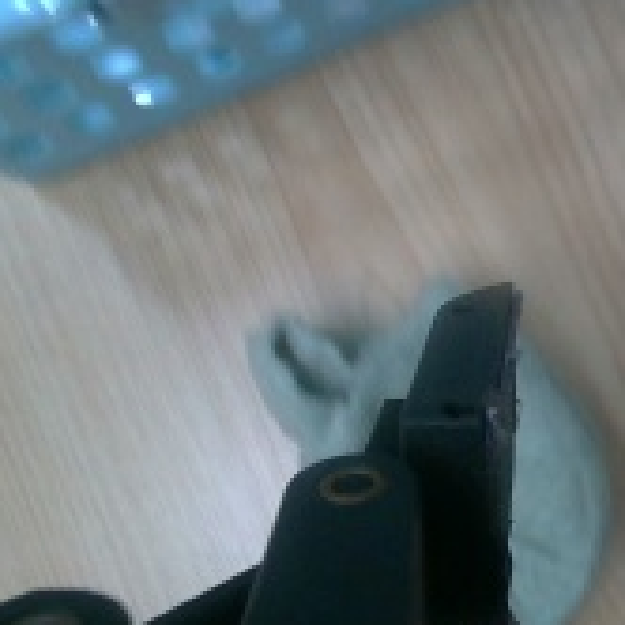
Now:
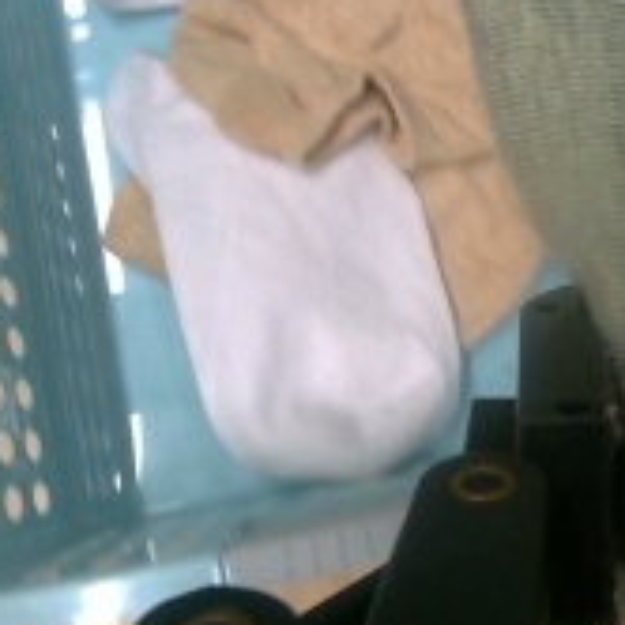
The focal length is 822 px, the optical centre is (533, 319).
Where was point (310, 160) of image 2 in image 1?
out of view
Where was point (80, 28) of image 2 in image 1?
out of view
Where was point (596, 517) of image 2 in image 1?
on the gripper
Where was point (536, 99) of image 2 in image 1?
moved
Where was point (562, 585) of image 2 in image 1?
on the gripper
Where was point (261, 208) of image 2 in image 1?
out of view
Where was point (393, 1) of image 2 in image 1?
out of view
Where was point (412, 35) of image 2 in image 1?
out of view
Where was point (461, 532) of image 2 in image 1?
on the gripper
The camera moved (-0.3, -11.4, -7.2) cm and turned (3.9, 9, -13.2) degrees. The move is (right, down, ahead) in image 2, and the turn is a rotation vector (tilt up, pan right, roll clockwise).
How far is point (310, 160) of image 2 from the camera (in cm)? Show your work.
Match in image 1: out of view, so can't triangulate
Depth by eye ≈ 25.1 cm
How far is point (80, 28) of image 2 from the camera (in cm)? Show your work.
Match in image 1: out of view, so can't triangulate
Depth by eye ≈ 26.9 cm
